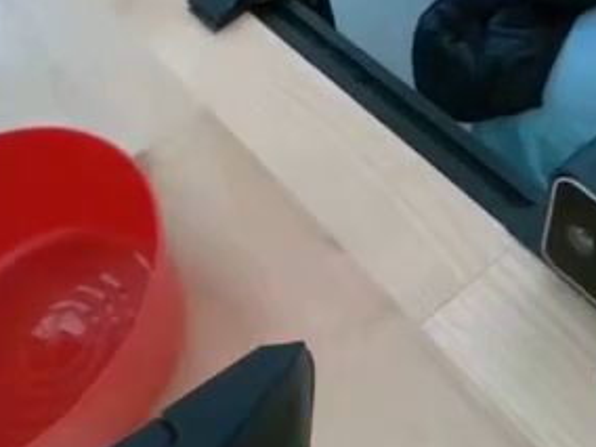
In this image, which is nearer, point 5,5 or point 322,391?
point 322,391

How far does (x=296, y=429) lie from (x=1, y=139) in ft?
0.624

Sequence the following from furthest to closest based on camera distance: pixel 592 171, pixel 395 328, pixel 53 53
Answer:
pixel 53 53
pixel 395 328
pixel 592 171

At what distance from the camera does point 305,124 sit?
0.899 feet

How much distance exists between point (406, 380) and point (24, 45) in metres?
0.258

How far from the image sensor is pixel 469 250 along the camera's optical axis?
0.734 feet

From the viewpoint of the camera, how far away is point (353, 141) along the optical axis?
10.35 inches

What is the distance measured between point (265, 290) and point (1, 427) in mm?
96

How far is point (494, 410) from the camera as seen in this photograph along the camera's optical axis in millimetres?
194

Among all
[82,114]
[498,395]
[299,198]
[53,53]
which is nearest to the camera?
[498,395]

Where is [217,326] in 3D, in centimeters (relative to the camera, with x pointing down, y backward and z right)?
(3.5, -23.5, -2.6)

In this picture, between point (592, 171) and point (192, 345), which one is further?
point (192, 345)

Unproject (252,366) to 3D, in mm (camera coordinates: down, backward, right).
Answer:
(19, -93, -6)

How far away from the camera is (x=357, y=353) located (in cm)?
21.5

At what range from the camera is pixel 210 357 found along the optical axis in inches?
9.02

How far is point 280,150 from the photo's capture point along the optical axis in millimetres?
270

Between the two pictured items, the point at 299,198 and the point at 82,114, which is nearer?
the point at 299,198

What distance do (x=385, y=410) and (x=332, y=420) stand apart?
0.016 meters

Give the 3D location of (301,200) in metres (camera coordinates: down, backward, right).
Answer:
(-0.008, -0.254, 0.002)

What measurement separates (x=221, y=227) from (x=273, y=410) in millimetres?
177

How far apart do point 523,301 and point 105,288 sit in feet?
0.482

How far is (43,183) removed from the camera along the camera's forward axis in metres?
0.257

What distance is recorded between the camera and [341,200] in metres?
0.249
